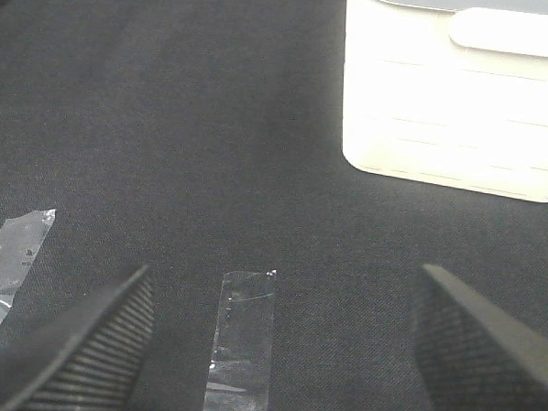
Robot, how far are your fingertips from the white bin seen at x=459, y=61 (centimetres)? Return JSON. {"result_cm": 25.7}
